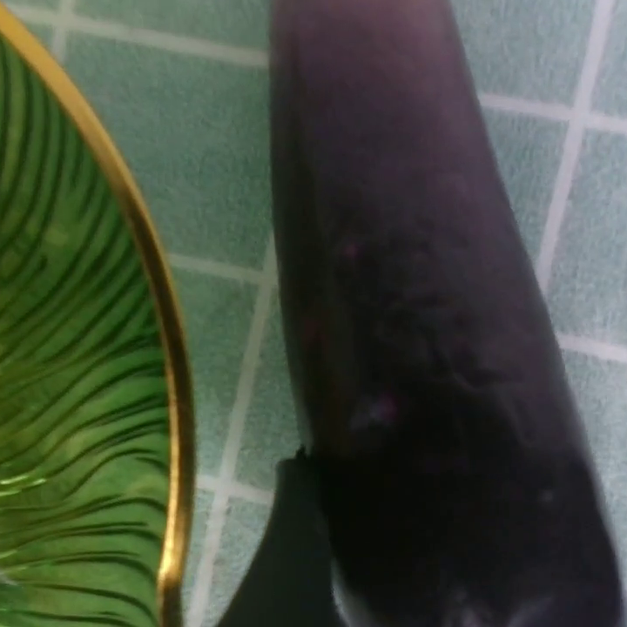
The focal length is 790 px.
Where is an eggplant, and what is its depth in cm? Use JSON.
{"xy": [446, 438], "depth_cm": 10.7}
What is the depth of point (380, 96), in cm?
12.0
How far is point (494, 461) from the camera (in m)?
0.106
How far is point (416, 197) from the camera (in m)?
0.116
